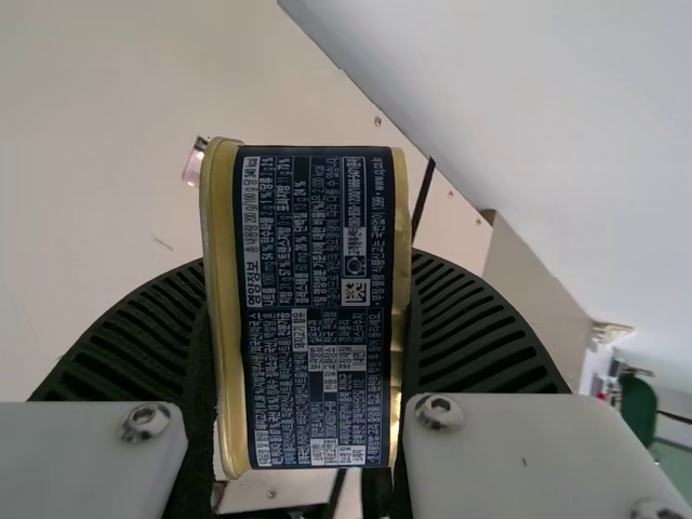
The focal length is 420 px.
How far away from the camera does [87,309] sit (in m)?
0.395

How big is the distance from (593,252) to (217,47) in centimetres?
97.1

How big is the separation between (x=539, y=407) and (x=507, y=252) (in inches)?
41.74

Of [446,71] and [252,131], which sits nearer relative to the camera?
[252,131]

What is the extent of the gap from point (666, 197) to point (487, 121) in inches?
14.12

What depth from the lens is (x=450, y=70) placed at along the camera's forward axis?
611 mm

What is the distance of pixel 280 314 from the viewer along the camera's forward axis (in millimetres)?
101

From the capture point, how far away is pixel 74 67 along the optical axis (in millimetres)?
369

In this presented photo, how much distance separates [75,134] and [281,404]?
38.0 centimetres

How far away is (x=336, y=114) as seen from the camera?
1.984ft

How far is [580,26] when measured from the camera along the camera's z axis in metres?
0.485

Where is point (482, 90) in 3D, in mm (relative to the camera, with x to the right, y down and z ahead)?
(204, -243, 629)

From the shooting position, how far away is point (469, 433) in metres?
0.063

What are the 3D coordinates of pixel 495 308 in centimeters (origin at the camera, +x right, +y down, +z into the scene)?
(3.6, 1.3, 10.1)

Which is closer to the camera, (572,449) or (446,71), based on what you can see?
(572,449)

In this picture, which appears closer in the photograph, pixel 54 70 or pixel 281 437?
pixel 281 437

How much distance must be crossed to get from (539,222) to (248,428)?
99.0cm

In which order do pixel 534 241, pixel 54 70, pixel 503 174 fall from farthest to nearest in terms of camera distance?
1. pixel 534 241
2. pixel 503 174
3. pixel 54 70

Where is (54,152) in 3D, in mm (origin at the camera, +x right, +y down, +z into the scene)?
(-254, -87, 364)

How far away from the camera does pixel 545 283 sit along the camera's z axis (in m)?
1.285

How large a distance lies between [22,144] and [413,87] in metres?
0.521

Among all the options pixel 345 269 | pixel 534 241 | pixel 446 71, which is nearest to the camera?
pixel 345 269

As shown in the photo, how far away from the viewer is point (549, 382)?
0.080 metres
